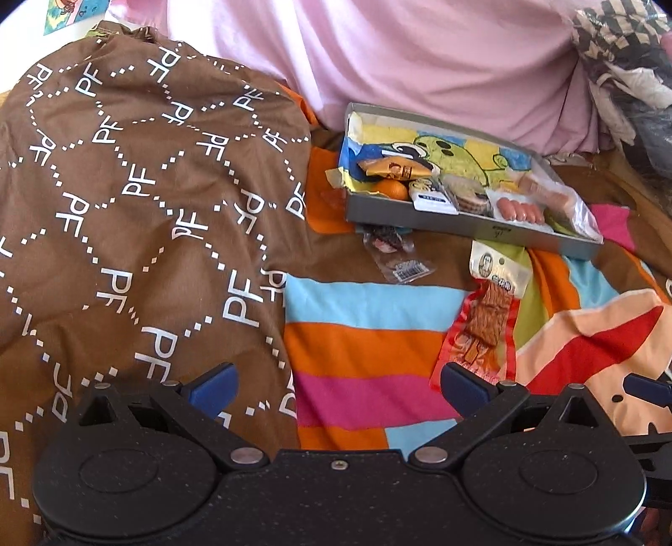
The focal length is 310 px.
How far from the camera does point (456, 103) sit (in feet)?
1.428

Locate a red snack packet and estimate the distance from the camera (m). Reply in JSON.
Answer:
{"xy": [483, 324], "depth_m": 0.269}

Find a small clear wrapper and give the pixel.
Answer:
(399,258)

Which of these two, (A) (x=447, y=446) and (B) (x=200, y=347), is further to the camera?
(B) (x=200, y=347)

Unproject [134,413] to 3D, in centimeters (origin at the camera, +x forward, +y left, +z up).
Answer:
(7.5, 6.2, -3.7)

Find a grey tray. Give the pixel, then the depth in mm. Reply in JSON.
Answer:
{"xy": [471, 225], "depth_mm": 296}

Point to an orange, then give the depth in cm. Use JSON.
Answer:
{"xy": [391, 189], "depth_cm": 29.2}

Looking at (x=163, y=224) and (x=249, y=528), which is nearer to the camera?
(x=249, y=528)

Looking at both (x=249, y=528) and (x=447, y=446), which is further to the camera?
(x=447, y=446)

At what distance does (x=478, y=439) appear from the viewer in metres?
0.062

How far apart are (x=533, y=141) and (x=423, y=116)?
238 mm

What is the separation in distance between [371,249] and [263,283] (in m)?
0.112

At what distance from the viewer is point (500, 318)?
0.904ft

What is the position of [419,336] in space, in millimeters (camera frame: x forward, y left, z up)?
(254, -67, -38)

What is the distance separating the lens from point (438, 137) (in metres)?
0.449

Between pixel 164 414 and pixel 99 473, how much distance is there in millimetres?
33

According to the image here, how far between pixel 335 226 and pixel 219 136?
5.82 inches

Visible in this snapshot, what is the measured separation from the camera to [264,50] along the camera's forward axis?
351mm

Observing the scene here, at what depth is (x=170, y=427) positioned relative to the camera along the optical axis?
7.4 cm

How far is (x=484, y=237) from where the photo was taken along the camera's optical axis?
0.309 meters

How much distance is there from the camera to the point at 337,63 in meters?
0.385
